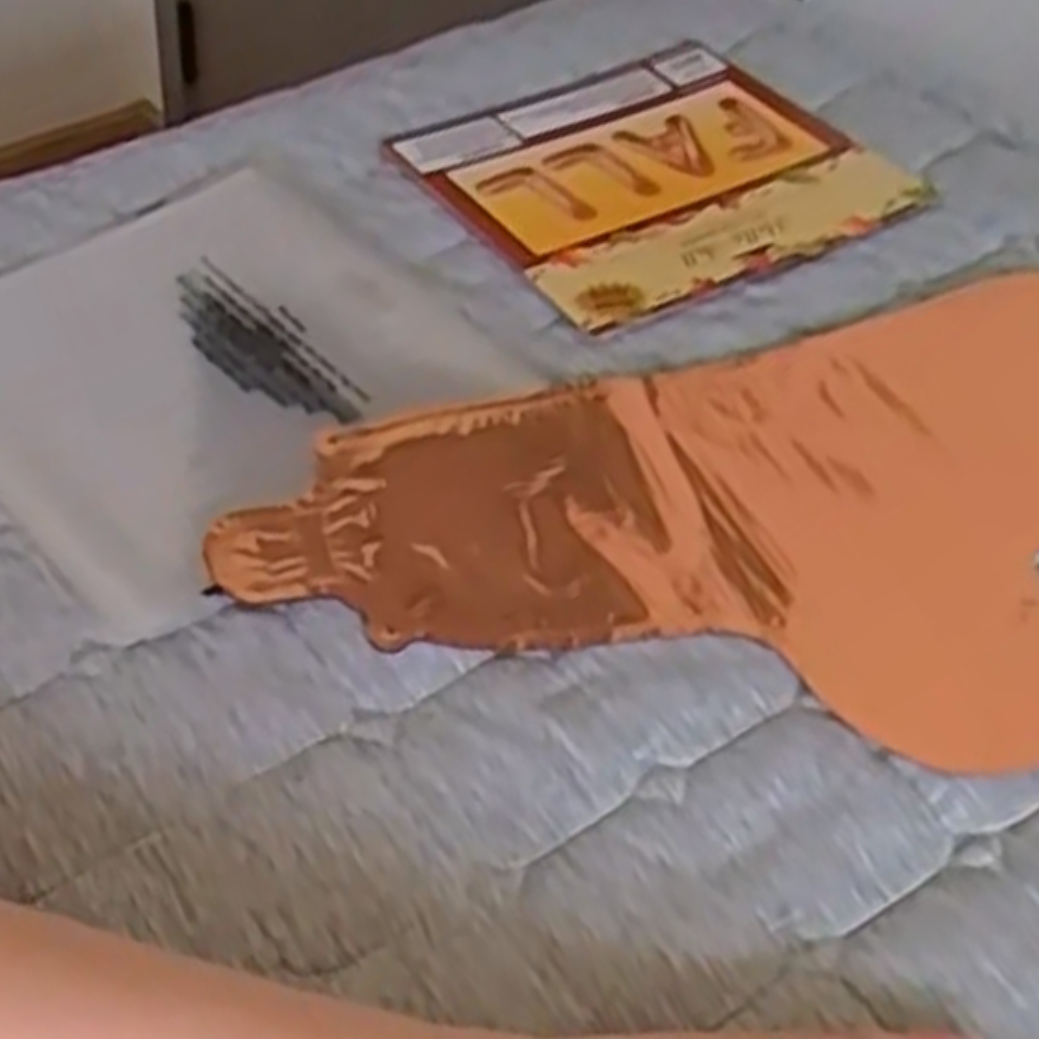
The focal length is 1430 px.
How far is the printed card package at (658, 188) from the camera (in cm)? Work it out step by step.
Edge pixels: (389, 143), (928, 195)
True span ≈ 25.6 cm
Span in pixels = √((928 - 389)² + (195 - 143)²) = 542 px
Distance = focal length · true span / span in pixels = 1430 · 25.6 / 542 = 67.5 cm
